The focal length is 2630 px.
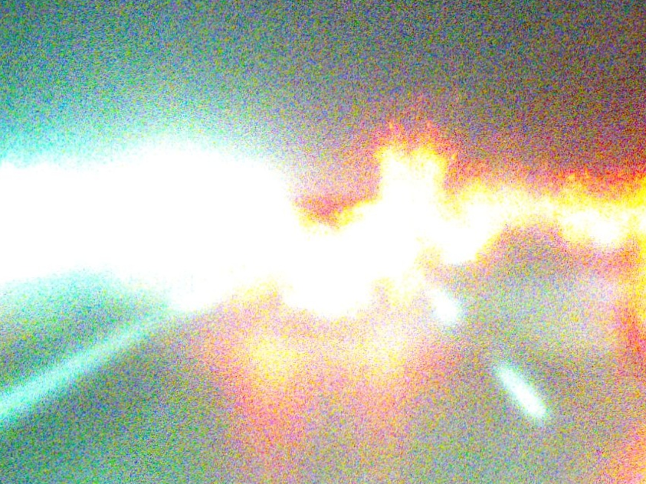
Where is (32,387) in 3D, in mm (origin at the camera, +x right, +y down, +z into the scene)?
(-2286, 1142, 20748)

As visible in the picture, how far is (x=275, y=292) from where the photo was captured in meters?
29.2

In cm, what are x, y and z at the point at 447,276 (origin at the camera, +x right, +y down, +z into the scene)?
(140, 38, 2927)

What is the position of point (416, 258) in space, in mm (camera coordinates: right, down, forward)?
(1036, 181, 29141)

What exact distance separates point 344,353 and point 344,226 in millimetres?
1398

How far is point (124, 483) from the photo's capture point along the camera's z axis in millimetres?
14293

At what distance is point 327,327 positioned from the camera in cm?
2905

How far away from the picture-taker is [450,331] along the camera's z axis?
29089 millimetres

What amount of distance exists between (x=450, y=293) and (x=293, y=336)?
1819 millimetres

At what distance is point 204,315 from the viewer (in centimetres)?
2917

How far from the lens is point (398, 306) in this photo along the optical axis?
29.1 metres

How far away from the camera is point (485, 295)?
2911 centimetres

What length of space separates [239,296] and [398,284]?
69.3 inches

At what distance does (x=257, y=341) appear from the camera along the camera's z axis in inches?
1147

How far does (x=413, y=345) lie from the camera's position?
95.8 feet

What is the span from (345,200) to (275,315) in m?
1.49

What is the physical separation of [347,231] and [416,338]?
4.61 feet
